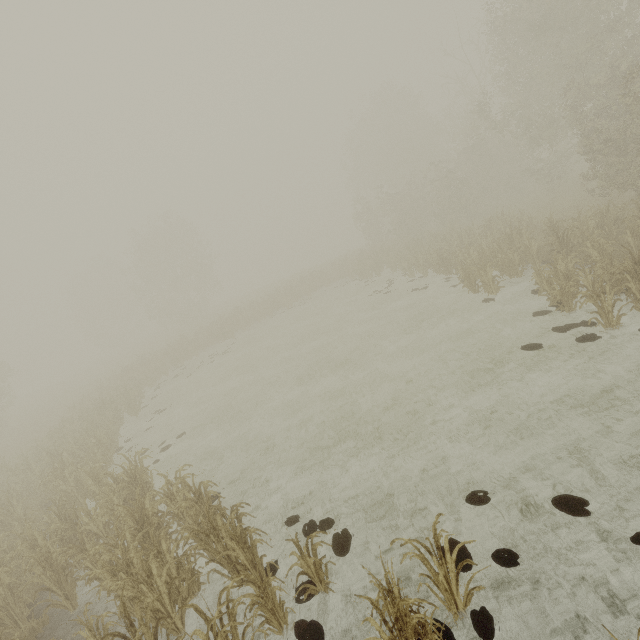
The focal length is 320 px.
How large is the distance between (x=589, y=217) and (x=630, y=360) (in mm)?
7541

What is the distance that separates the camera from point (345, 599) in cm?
548

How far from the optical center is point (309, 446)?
32.8 feet

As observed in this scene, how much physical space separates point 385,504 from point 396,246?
72.4 ft

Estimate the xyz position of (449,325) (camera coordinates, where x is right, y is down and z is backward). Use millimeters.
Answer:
(5470, 232, -13516)

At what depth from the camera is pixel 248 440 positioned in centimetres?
1182

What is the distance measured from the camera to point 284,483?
8.88 m

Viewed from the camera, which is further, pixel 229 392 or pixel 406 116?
pixel 406 116

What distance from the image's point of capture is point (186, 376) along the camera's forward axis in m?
23.1

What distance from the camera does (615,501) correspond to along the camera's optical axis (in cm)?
522

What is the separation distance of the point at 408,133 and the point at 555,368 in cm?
3499

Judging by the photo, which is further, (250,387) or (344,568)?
(250,387)

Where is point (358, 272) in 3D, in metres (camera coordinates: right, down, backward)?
(3.22, -3.97, -26.75)

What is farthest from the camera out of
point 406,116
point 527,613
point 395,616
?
point 406,116

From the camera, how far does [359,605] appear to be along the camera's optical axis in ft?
17.4

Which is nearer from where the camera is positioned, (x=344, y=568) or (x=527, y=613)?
(x=527, y=613)

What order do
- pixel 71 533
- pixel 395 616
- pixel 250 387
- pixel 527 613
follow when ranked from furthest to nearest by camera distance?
pixel 250 387, pixel 71 533, pixel 527 613, pixel 395 616

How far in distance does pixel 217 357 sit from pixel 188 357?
148 inches

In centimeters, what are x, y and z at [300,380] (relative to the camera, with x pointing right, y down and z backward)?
(-90, 279, -1476)

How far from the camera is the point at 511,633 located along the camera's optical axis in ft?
14.0

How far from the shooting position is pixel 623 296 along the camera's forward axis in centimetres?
960
